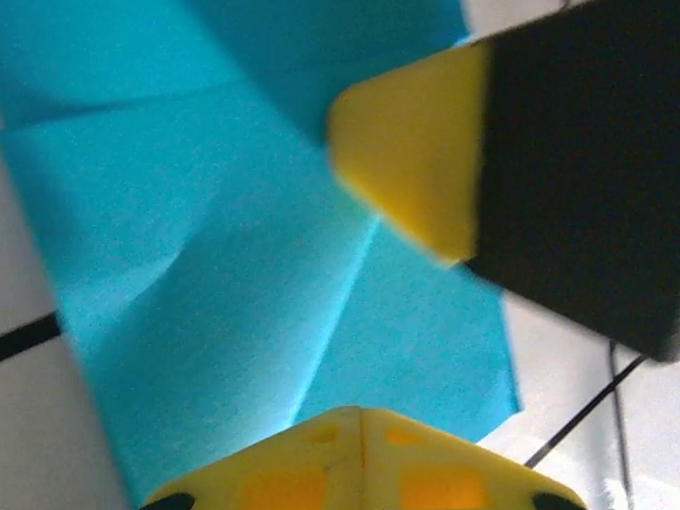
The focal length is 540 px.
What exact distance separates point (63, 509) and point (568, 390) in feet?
0.468

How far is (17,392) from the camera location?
84mm

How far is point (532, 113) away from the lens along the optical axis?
0.073 m

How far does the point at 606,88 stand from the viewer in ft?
0.226

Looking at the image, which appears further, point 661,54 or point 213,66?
point 213,66

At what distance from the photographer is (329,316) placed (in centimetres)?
11.6

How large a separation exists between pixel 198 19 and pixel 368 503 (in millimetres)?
79

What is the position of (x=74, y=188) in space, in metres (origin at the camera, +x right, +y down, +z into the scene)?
(-0.041, -0.010, 0.084)

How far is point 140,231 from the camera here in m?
0.091

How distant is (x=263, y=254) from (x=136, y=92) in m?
0.036

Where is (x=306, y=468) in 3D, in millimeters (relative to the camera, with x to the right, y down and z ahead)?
(-4, 28, 72)

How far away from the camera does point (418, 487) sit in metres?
0.073

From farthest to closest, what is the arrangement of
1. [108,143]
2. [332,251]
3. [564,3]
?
[564,3] → [332,251] → [108,143]

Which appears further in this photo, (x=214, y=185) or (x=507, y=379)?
(x=507, y=379)

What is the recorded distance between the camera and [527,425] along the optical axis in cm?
16.1

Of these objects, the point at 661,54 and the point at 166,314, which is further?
the point at 166,314

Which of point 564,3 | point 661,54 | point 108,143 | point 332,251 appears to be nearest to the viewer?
point 661,54

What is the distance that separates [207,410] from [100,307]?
0.029 metres

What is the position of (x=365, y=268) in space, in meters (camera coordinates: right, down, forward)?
(0.006, 0.003, 0.119)

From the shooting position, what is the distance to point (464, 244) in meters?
0.084

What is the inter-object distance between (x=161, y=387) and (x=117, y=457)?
14 mm

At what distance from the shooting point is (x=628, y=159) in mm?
71
